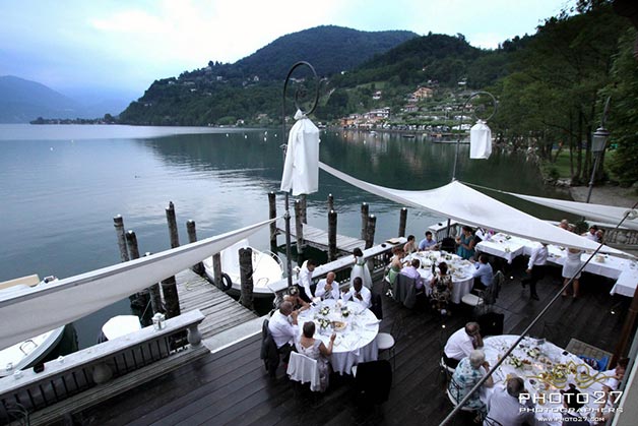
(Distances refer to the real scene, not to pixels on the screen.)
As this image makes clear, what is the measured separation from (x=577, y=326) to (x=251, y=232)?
7.29 m

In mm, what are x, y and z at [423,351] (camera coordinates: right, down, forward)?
(1989, 2639, 5977)

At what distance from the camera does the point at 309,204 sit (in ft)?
97.9

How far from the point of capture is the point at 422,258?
8.25m

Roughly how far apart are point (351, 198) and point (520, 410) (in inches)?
1118

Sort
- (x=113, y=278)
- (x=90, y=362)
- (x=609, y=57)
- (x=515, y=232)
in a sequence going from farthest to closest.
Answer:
1. (x=609, y=57)
2. (x=515, y=232)
3. (x=90, y=362)
4. (x=113, y=278)

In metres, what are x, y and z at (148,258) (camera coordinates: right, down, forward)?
(-2.39, 0.64, 4.39)

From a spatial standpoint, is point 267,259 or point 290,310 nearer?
point 290,310

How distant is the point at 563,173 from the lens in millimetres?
33469

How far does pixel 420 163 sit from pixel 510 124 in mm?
13294

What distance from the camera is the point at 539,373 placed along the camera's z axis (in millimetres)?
4398

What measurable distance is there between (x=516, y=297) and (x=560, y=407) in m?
4.56

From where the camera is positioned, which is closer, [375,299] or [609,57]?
[375,299]

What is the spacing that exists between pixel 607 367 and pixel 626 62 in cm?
1736

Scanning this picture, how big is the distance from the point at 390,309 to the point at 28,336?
6.37 m

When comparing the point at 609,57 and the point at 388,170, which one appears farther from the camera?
the point at 388,170

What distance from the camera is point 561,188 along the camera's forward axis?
28094mm

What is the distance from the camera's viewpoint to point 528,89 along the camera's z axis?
3284 centimetres

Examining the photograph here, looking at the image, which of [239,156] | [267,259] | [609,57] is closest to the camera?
[267,259]

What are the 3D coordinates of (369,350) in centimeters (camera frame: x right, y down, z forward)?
(84, 230, 524)

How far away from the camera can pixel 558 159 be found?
43406 millimetres

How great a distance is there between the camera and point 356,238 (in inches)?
780

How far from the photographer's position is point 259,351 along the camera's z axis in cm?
602
